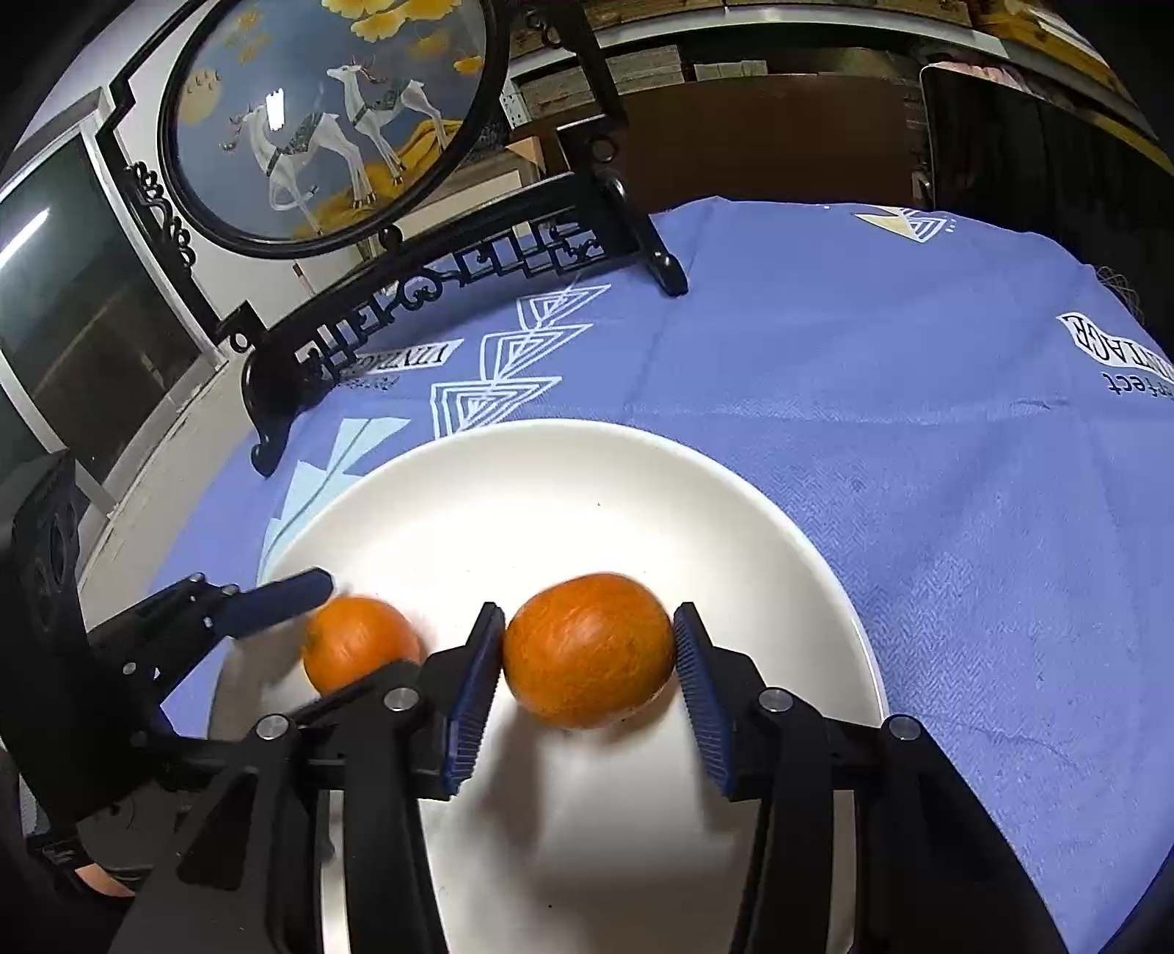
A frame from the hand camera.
Question: Hey, how would you shift the plate at (577, 842) so it ends up where the orange at (588, 647) is? Use the camera's left/right, up/down and forward/back. Use millimetres. No need to be exact.
Answer: 4 millimeters to the right, then 67 millimeters up, then 5 millimeters back

Question: With an aperture of 90 millimeters, is the gripper wide enough for the orange at (588, 647)? (yes/no)
Answer: yes

